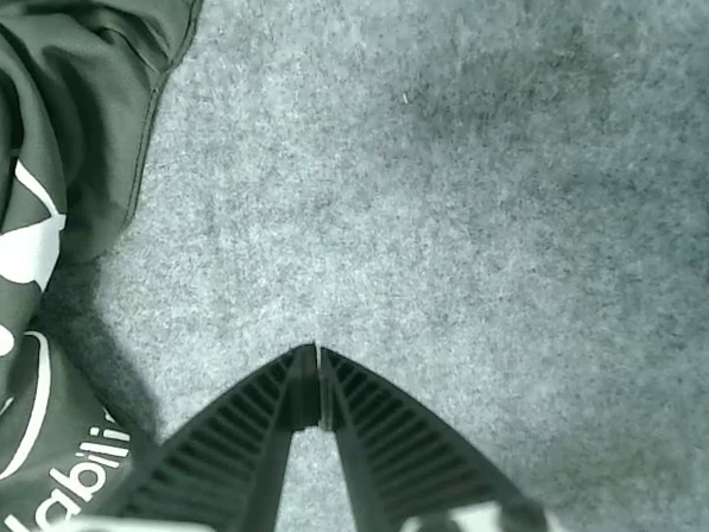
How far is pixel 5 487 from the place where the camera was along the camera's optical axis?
0.195 metres

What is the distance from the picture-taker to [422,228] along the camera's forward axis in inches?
8.05

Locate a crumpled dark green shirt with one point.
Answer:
(54, 162)

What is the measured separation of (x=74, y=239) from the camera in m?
0.200

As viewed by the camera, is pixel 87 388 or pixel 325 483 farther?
pixel 325 483

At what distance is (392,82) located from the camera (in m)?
0.192

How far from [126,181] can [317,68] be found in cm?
8.2

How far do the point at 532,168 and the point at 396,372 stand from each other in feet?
0.312

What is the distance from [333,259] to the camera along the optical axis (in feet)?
0.683

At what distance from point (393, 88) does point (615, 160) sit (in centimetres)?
8.5

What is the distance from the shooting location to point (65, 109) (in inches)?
6.94

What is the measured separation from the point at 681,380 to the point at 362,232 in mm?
141

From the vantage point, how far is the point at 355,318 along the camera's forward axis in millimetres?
214

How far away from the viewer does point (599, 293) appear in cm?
20.9

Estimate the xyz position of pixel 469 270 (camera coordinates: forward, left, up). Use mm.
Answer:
(208, -45, -2)

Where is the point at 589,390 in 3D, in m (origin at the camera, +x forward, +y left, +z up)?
(0.218, -0.095, -0.050)

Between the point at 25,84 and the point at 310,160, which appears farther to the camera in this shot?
the point at 310,160
